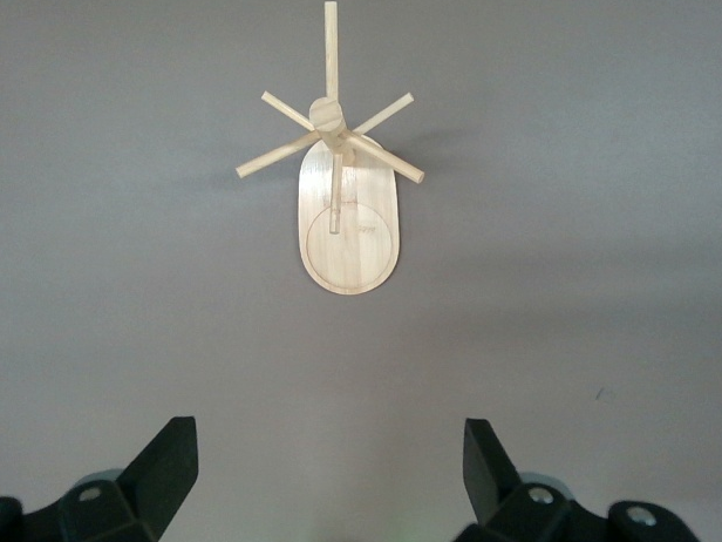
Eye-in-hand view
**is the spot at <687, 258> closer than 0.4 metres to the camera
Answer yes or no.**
no

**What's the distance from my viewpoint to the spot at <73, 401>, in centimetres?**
67.5 centimetres

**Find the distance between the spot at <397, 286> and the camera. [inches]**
25.3 inches

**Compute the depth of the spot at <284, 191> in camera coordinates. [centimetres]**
62.9 centimetres

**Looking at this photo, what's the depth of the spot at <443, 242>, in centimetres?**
63.3 centimetres

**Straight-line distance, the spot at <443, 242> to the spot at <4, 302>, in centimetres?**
64.2 centimetres

